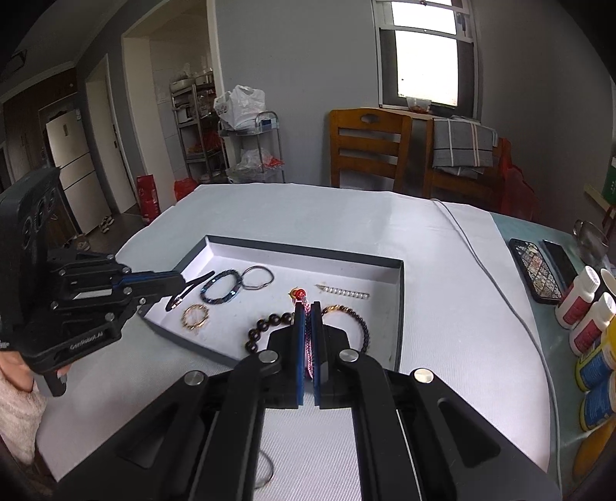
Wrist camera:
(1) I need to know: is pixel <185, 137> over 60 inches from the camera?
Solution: yes
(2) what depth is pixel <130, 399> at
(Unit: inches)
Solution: around 7.0 inches
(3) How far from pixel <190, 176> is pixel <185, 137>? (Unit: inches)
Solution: around 18.2 inches
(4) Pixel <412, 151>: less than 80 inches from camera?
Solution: yes
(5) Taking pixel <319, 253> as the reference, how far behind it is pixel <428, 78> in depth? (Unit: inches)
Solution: around 21.4 inches
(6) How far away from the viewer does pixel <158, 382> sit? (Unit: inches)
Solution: around 7.9 inches
